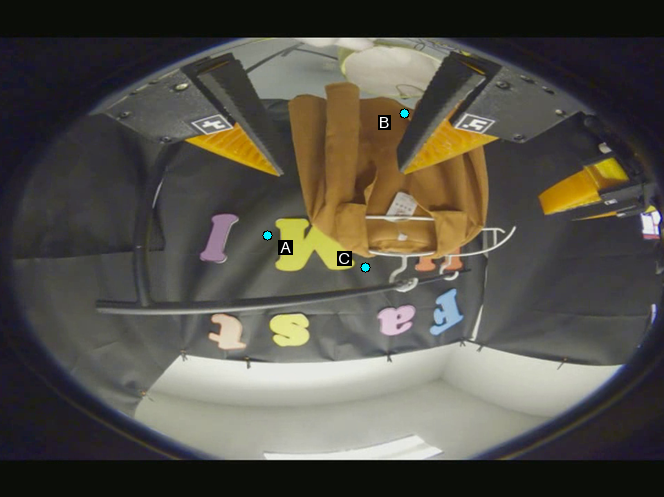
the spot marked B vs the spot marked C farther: The spot marked C
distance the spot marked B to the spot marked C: 0.763 m
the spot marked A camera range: 0.860 m
